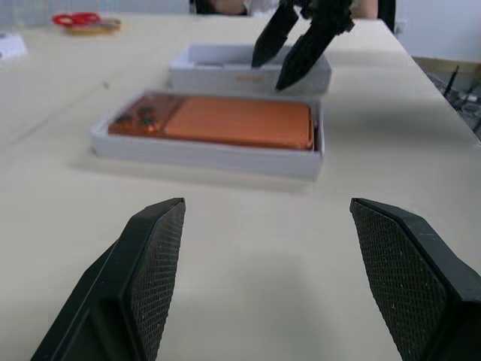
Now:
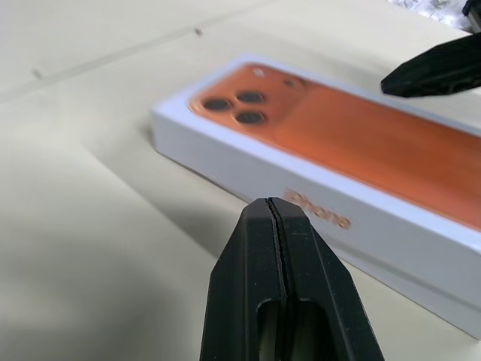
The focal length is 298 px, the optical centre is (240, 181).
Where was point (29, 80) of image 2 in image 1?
out of view
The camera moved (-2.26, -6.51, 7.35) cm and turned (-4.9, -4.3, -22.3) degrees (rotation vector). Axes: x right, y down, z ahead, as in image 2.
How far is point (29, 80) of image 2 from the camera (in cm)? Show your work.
Match in image 1: out of view, so can't triangulate
Estimated depth ≈ 19.0 cm
